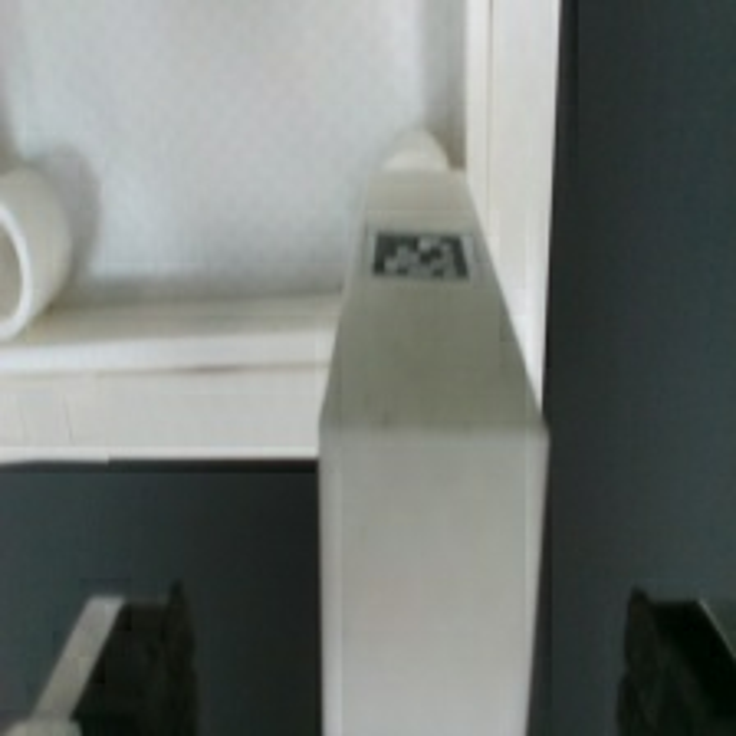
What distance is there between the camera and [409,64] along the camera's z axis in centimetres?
19.6

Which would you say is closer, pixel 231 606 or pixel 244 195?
pixel 244 195

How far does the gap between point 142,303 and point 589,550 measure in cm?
20.7

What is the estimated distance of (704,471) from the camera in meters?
0.22

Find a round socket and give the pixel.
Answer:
[34,248]

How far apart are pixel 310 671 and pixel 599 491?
0.488 ft

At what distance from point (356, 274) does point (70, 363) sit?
0.500ft

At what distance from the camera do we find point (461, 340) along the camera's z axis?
0.09 m

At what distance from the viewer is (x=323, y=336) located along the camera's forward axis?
19.7cm

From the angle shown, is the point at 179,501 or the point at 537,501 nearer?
the point at 537,501

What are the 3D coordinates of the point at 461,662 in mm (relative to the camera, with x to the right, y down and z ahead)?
(13, 25, 78)

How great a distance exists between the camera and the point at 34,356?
0.21m

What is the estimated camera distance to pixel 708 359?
0.21m

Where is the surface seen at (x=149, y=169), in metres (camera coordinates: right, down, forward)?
(-0.092, -0.045, 0.214)

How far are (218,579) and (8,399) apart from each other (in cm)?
10.1

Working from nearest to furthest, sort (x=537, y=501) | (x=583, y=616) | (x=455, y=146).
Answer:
(x=537, y=501), (x=455, y=146), (x=583, y=616)

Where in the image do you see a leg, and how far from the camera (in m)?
[428,428], 0.071 m

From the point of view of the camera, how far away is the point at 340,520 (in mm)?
75

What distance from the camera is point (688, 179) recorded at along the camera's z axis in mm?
197
